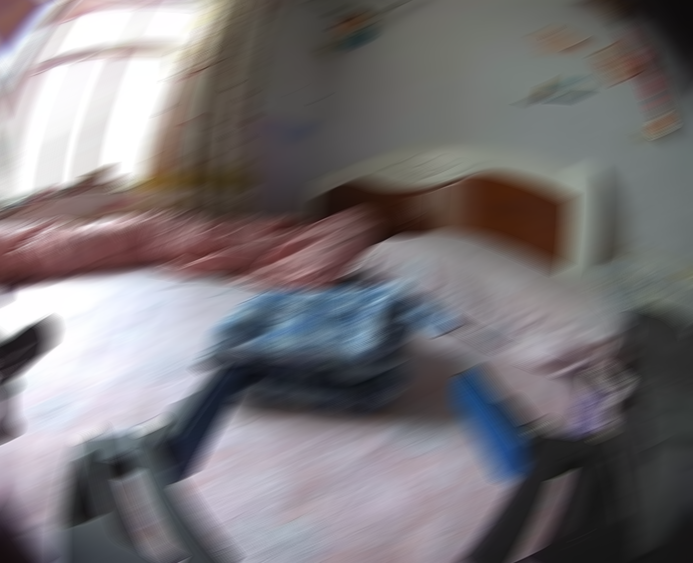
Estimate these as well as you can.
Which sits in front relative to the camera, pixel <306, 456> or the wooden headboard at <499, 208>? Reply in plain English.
From the camera's viewpoint, the closer of pixel <306, 456> and the wooden headboard at <499, 208> is pixel <306, 456>.
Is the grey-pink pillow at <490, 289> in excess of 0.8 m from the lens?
no
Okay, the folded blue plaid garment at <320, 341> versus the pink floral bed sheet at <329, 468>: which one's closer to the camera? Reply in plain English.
Out of the folded blue plaid garment at <320, 341> and the pink floral bed sheet at <329, 468>, closest to the camera is the pink floral bed sheet.
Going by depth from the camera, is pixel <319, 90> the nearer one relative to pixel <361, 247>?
no
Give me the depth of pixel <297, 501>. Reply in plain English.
The photo places pixel <297, 501> at a depth of 0.13 m.
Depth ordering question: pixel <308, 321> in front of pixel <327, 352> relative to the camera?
no
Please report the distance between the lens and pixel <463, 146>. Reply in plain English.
From where the picture was taken, pixel <463, 146> is about 0.81 m away.
